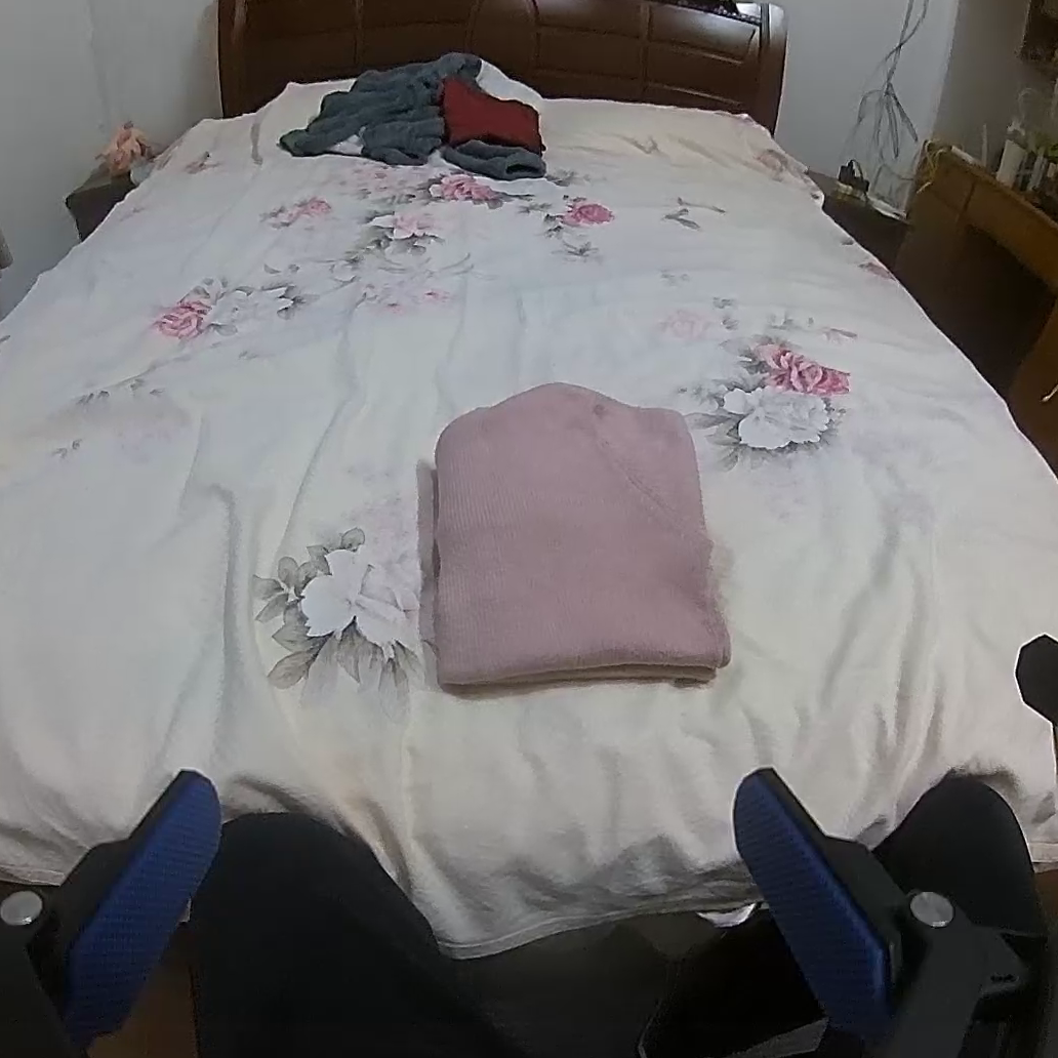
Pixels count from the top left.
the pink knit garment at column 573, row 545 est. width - 224 mm
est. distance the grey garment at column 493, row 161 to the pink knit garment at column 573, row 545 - 1089 mm
